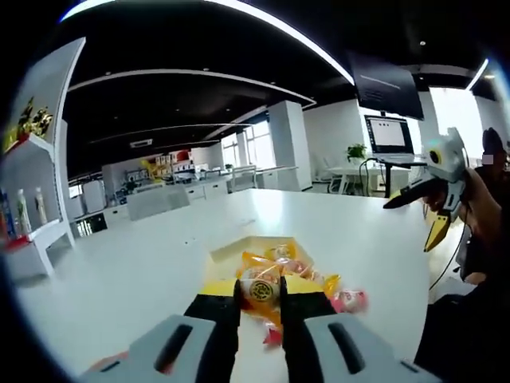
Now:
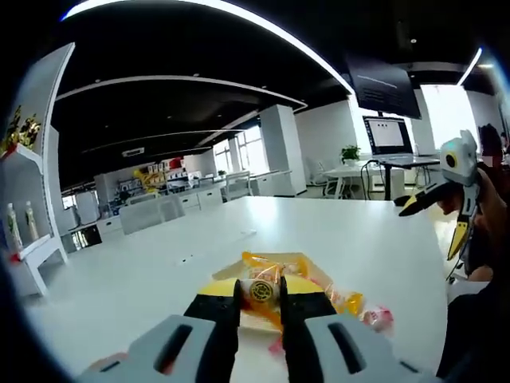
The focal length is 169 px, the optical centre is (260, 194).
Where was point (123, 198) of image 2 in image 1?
[130, 188]
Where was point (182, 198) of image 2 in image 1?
[189, 189]
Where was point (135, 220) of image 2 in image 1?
[142, 208]
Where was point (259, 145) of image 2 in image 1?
[267, 140]
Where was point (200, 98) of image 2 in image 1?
[209, 92]
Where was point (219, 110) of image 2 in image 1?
[228, 104]
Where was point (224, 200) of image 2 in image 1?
[229, 192]
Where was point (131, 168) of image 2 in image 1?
[139, 159]
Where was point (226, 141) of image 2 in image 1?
[234, 135]
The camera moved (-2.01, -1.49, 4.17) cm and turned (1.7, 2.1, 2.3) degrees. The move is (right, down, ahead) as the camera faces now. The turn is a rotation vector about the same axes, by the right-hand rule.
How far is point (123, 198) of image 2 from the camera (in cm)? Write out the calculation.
Same point in image 1: (130, 188)
Lens distortion: too large to triangulate
Estimated depth ≈ 390.0 cm
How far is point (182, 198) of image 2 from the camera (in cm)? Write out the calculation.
Same point in image 1: (189, 189)
Lens distortion: too large to triangulate
Estimated depth ≈ 217.1 cm
